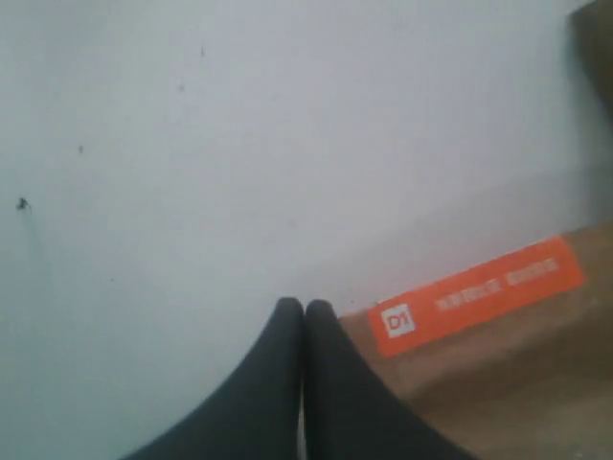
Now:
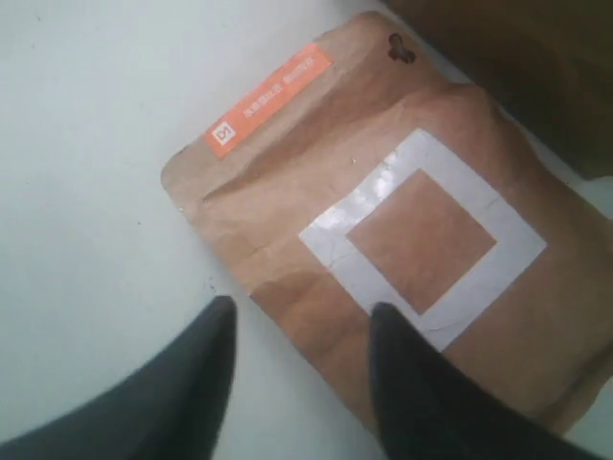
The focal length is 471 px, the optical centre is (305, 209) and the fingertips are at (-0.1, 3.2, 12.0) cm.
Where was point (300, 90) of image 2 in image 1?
[526, 304]
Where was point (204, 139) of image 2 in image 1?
[368, 317]
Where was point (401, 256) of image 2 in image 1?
out of view
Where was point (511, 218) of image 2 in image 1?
out of view
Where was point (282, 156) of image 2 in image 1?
[467, 395]
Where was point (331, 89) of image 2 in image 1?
[571, 324]
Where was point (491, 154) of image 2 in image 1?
out of view
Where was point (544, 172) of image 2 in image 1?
out of view
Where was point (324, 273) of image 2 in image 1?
out of view
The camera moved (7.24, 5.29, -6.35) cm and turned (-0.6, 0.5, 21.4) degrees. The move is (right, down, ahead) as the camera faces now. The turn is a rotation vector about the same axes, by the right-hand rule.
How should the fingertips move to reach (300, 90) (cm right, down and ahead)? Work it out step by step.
Same point in image 1: (526, 304)
Lens distortion: small
With the camera's turn undone = (526, 304) rotated by (0.6, -0.5, -21.4) degrees = (539, 213)
Shift in x = 539 - 300 = 239 px
Pixels from centre = 539 - 305 = 234 px
Depth = (focal length * move right - pixels from centre * move ahead) / shift = (471 * 7.24 - 234 * (-6.35)) / 239 = (3410.04 - (-1485.9)) / 239 = 4895.94 / 239 = 20.5 cm
Right of the camera = (x - centre x) * depth / focal length = (300 - 305) * 20.5 / 471 = -0.2 cm
Down from the camera = (y - centre y) * depth / focal length = (90 - 209) * 20.5 / 471 = -5.2 cm
From the fingertips = (right, down, depth) - fingertips = (-0.2, -5.2, 20.5) - (-0.1, 3.2, 12.0) = (-0.1, -8.4, 8.5) cm
If I closed now, would that point be between the fingertips? no
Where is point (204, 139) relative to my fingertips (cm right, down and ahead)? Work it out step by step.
Same point in image 1: (368, 317)
Lens distortion: small
With the camera's turn undone = (368, 317) rotated by (0.6, -0.5, -21.4) degrees = (398, 282)
Shift in x = 398 - 204 = 194 px
Pixels from centre = 398 - 305 = 93 px
Depth = (focal length * move right - pixels from centre * move ahead) / shift = (471 * 7.24 - 93 * (-6.35)) / 194 = (3410.04 - (-590.55)) / 194 = 4000.59 / 194 = 20.6 cm
Right of the camera = (x - centre x) * depth / focal length = (204 - 305) * 20.6 / 471 = -4.4 cm
Down from the camera = (y - centre y) * depth / focal length = (139 - 209) * 20.6 / 471 = -3.1 cm
From the fingertips = (right, down, depth) - fingertips = (-4.4, -3.1, 20.6) - (-0.1, 3.2, 12.0) = (-4.3, -6.3, 8.6) cm
If I closed now, would that point be between the fingertips? no
